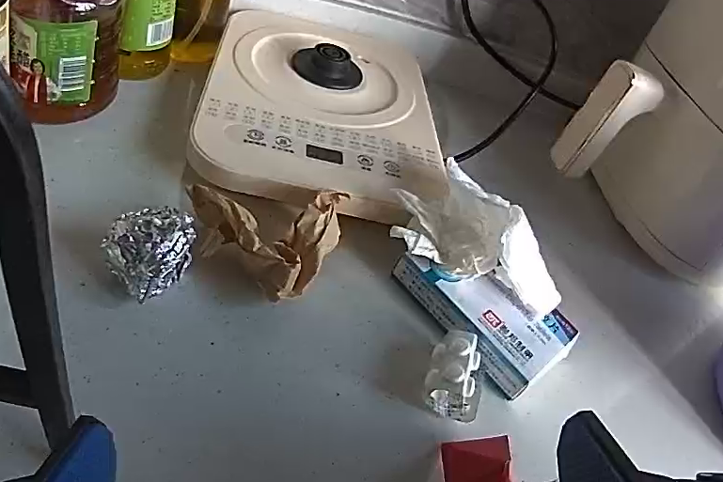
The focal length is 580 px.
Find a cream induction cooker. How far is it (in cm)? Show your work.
Position in the image: (305, 106)
Endpoints: (203, 91), (437, 141)
Apparent span = sqrt((437 - 203)^2 + (141 - 91)^2) = 239 px
Actual span ≈ 16.9 cm
Distance = focal length * actual span / apparent span = 580 * 16.9 / 239 = 41.0 cm
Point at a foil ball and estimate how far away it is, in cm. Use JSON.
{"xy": [148, 246], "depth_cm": 26.0}
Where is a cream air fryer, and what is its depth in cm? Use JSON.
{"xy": [717, 140], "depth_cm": 36.4}
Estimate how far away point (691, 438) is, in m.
0.33
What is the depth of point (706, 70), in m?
0.37
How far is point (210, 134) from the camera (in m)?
0.34
